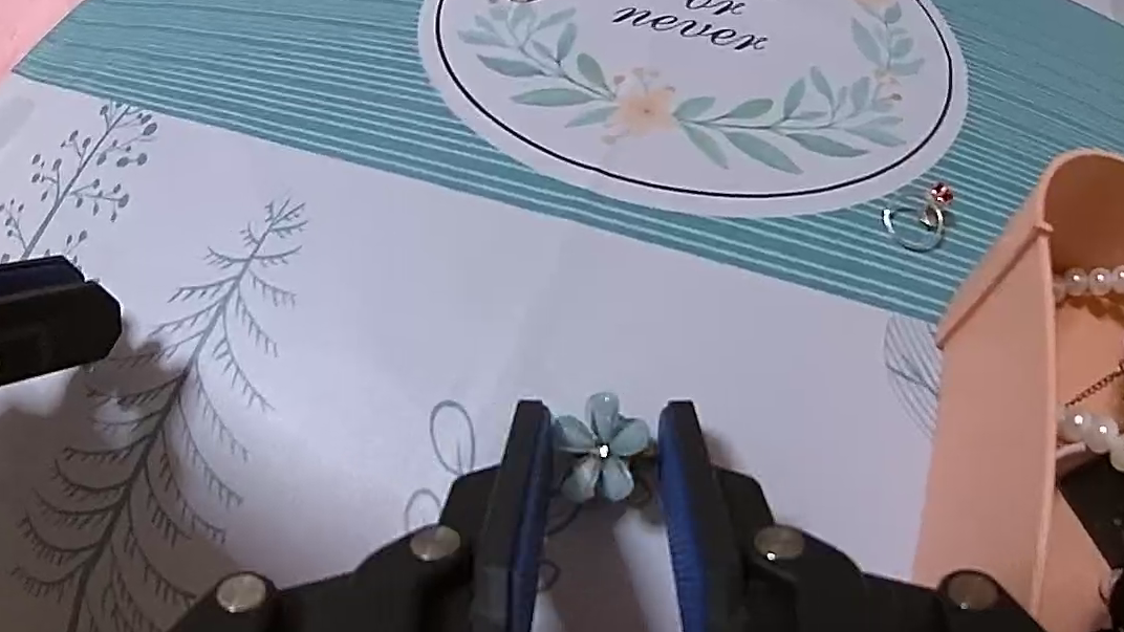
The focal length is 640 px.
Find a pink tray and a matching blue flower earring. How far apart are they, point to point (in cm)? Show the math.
Pink tray: at (1017, 356), depth ≈ 10.0 cm
Matching blue flower earring: at (603, 447), depth ≈ 11.9 cm
Gap in the image plane ≈ 7.9 cm
Depth gap = 11.9 - 10.0 = 1.9 cm
Straight-line distance = √(gap in the image plane² + depth gap²) = √(7.9² + 1.9²) = 8.1 cm
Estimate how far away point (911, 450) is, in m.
0.128
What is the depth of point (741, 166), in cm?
17.5
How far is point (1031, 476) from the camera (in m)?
0.081
